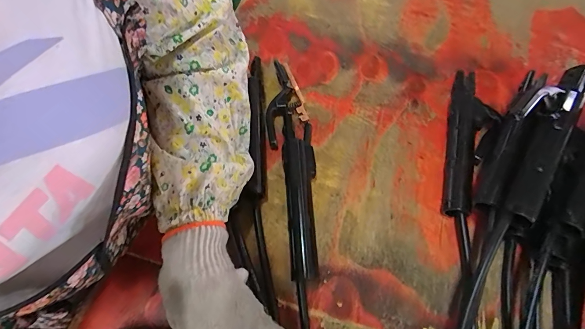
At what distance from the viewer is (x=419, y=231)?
0.368 meters

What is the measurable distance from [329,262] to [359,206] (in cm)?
7.3

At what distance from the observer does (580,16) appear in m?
0.498

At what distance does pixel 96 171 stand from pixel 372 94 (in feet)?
1.124

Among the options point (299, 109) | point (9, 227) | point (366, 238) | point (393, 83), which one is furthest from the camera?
point (393, 83)

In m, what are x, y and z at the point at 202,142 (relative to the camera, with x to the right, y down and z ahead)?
(-0.079, -0.019, 0.286)

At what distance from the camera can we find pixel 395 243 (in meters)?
0.362

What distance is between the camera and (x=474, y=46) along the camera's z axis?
471 mm

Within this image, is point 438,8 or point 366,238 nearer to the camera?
point 366,238

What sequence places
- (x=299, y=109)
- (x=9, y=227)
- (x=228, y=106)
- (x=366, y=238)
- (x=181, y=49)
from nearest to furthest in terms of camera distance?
(x=9, y=227) < (x=181, y=49) < (x=228, y=106) < (x=366, y=238) < (x=299, y=109)

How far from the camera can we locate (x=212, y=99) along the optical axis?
297mm

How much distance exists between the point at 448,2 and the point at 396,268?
1.336ft

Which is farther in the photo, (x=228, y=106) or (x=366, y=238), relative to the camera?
(x=366, y=238)

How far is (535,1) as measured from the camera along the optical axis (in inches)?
20.30

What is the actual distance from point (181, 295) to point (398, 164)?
0.280 meters

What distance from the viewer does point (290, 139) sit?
380mm

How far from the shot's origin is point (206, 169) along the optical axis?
10.55 inches

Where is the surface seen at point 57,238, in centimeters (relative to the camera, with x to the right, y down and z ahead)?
(-15.3, 4.8, 21.4)

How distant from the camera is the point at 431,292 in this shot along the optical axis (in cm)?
34.0

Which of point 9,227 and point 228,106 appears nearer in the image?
point 9,227

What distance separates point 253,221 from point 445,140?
0.253 meters

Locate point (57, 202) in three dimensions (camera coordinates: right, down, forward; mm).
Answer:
(-133, 22, 186)

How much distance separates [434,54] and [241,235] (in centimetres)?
36.3
